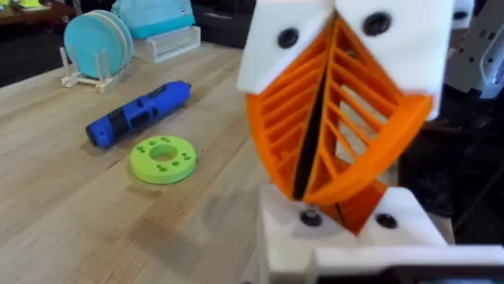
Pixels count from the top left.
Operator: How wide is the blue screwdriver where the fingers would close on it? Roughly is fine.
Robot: about 4 centimetres
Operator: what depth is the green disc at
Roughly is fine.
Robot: about 41 centimetres
